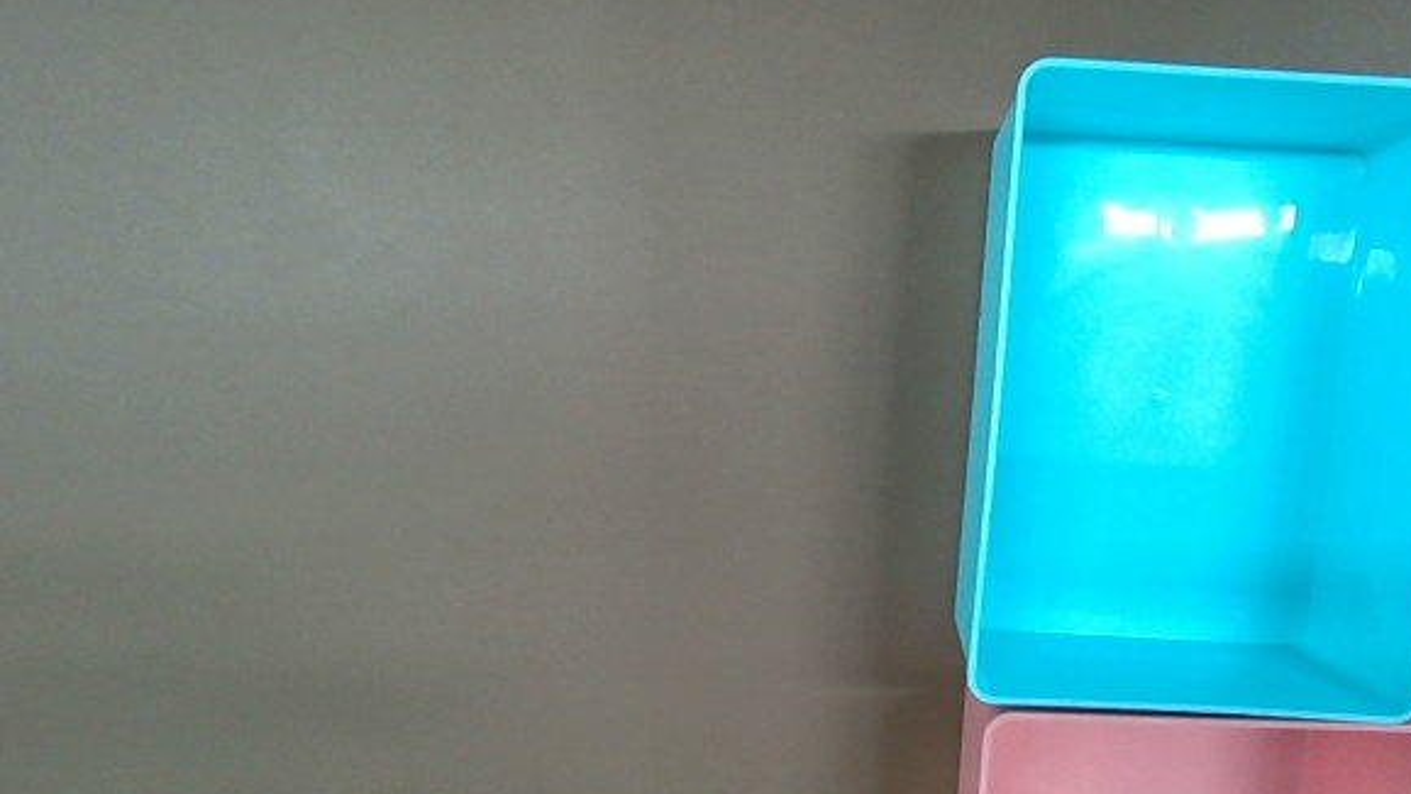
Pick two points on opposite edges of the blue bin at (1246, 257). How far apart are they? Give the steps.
Actual size ≈ 32.4 cm
Edge pixels: (1208, 711), (1261, 71)
Size in the image = √((1261 - 1208)² + (711 - 71)²) = 642 px
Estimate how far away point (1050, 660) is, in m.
0.549
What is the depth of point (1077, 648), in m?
0.569
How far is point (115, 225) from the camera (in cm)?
55.7
